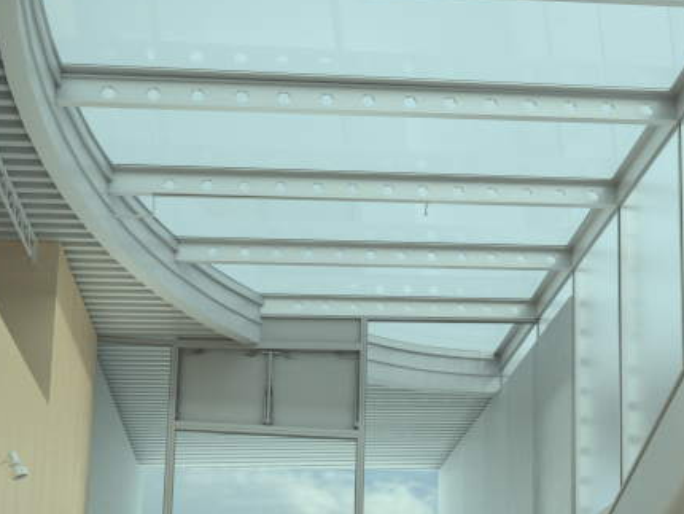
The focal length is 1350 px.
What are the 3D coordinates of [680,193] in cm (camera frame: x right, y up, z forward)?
(253, 48, 1022)

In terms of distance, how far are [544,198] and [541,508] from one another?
12.4ft

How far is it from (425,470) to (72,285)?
421 cm

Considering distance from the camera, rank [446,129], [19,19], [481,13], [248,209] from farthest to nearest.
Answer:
[248,209] > [446,129] > [481,13] > [19,19]

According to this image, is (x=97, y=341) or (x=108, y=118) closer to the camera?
(x=108, y=118)

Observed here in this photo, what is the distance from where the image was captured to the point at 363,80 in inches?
404

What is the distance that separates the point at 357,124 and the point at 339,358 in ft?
14.7

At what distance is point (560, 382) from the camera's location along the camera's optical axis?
13640 mm

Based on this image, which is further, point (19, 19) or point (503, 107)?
point (503, 107)

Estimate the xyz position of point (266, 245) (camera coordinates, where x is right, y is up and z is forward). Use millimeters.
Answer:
(-704, 71, 13473)

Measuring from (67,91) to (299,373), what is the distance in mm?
5489

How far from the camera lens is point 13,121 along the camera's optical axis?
32.4ft

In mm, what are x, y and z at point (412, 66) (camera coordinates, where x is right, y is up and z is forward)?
(527, 1315, 10081)

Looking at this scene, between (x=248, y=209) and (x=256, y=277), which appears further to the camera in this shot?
(x=256, y=277)

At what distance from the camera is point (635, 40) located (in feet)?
31.9

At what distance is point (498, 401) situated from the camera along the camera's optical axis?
14.9 metres

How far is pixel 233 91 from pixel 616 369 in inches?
158

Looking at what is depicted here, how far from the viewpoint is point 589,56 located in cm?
994

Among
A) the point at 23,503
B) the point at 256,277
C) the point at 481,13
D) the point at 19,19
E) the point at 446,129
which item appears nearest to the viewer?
the point at 19,19

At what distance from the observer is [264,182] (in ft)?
38.9

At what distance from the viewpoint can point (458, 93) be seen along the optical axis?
10366mm

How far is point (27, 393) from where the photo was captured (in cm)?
1042

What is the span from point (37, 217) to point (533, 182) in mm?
4129
